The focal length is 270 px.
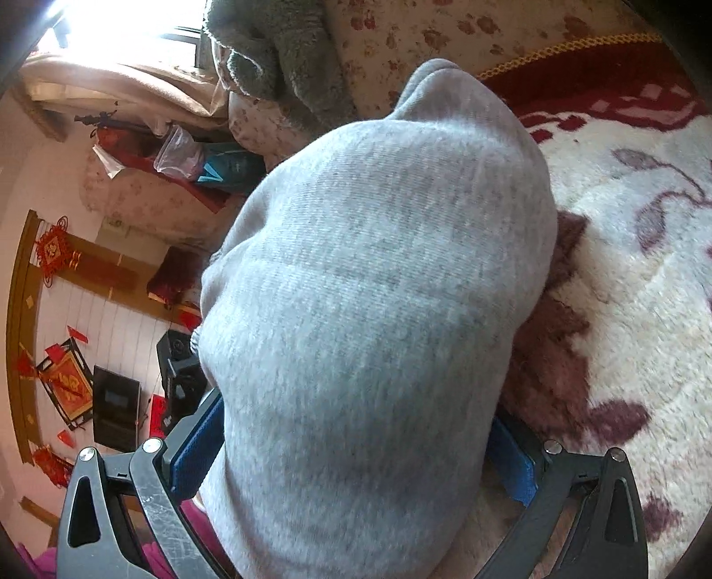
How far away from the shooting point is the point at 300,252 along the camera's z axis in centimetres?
7.3

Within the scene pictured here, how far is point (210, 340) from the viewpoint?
8.4 centimetres

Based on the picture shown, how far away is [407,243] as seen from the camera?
0.064 m

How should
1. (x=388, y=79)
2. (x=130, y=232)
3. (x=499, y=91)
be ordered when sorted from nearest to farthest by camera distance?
(x=499, y=91)
(x=388, y=79)
(x=130, y=232)

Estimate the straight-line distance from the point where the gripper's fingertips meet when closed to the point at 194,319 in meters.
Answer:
1.554

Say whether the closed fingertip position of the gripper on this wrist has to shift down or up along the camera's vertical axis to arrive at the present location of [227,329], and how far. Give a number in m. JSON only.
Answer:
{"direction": "up", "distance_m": 0.029}

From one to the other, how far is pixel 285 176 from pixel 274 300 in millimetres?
51

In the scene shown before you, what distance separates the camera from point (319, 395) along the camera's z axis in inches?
2.41

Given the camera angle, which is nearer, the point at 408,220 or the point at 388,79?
the point at 408,220

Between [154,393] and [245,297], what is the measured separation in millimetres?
2165

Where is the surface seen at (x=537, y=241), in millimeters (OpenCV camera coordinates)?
(54, -18, 65)

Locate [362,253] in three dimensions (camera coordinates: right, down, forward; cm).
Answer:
(0.2, -1.2, 6.6)

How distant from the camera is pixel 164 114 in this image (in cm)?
65.4

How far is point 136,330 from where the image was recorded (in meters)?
1.460

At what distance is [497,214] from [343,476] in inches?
3.11

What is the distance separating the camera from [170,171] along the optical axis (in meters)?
0.730

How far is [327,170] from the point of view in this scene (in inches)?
2.96

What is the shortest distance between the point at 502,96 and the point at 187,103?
0.970 meters

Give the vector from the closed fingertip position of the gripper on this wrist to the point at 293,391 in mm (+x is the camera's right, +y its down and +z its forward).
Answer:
(-16, -15, -66)

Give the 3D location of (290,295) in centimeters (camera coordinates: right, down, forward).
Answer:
(-1.6, -0.2, 7.0)

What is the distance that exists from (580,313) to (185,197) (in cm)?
153.6

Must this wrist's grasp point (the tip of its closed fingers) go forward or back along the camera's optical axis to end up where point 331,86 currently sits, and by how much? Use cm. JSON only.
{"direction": "forward", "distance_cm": 18.5}

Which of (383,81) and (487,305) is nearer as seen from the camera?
(487,305)

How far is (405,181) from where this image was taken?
0.066m

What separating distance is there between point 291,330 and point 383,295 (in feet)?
0.079

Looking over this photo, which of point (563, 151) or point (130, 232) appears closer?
point (563, 151)

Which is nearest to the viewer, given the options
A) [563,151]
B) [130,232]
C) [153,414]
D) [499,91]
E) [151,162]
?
[563,151]
